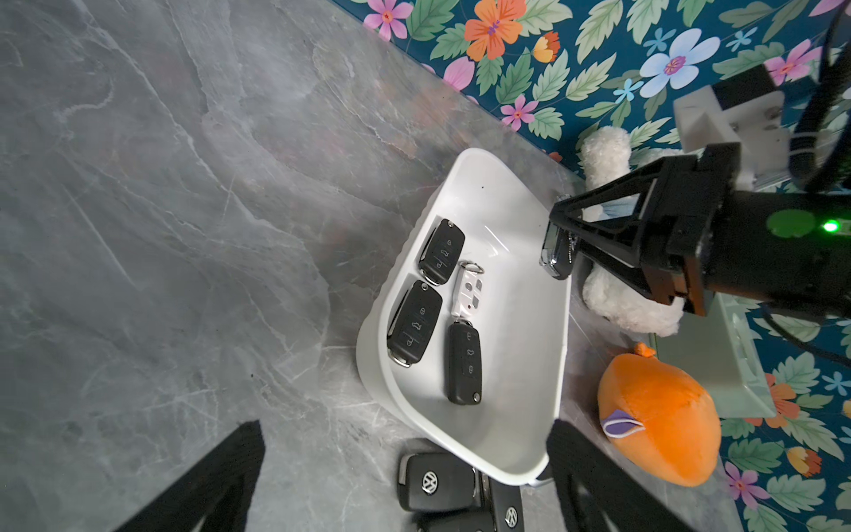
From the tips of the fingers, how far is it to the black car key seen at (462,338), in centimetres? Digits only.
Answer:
17.5
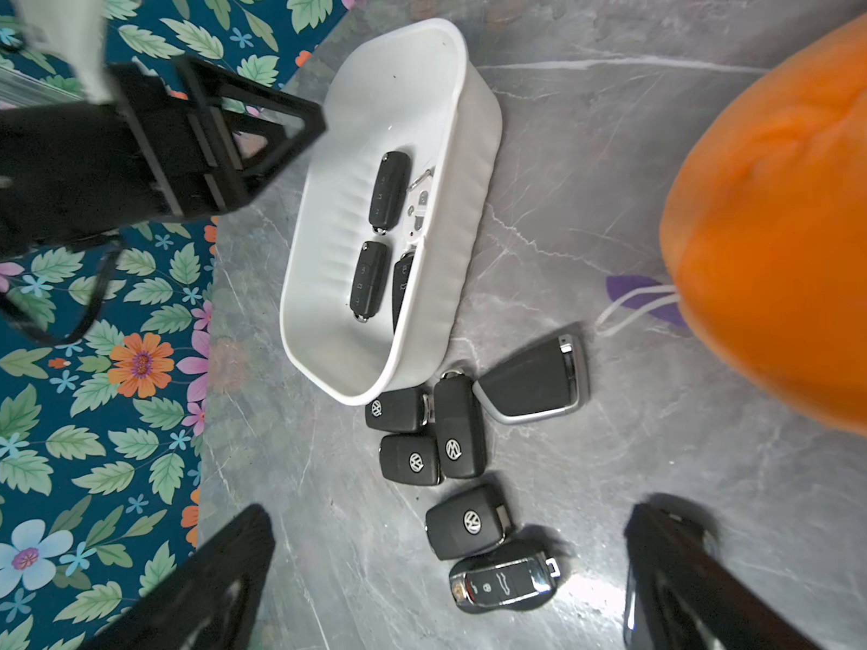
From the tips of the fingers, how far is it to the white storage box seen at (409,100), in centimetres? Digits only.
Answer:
29.8
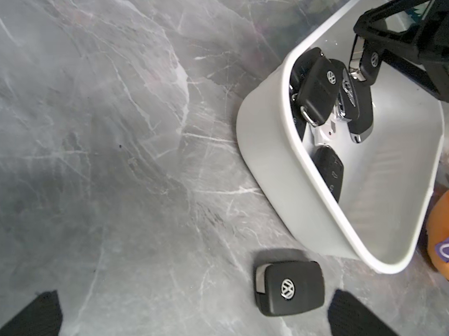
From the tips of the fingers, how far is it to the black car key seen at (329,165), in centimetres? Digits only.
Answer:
19.7
